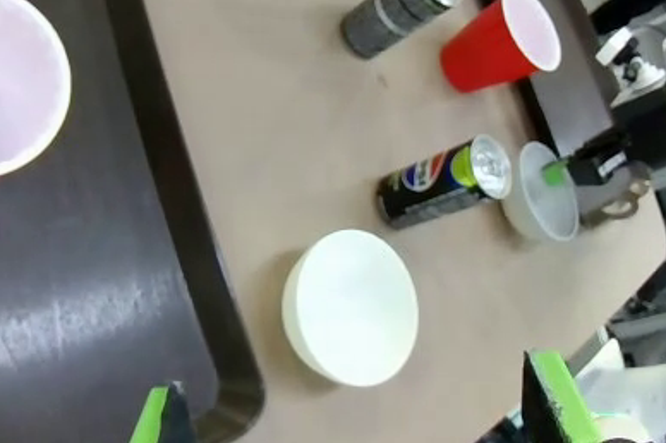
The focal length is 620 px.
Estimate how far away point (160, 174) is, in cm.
41.4
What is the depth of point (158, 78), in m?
0.417
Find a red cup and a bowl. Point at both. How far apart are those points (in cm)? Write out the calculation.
Red cup: at (510, 43), depth ≈ 59.1 cm
Bowl: at (351, 297), depth ≈ 43.7 cm
Gap in the image plane ≈ 26.6 cm
Depth gap = 59.1 - 43.7 = 15.4 cm
Distance = sqrt(gap in the image plane^2 + depth gap^2) = sqrt(26.6^2 + 15.4^2) = 30.7 cm
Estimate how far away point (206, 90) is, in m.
0.472
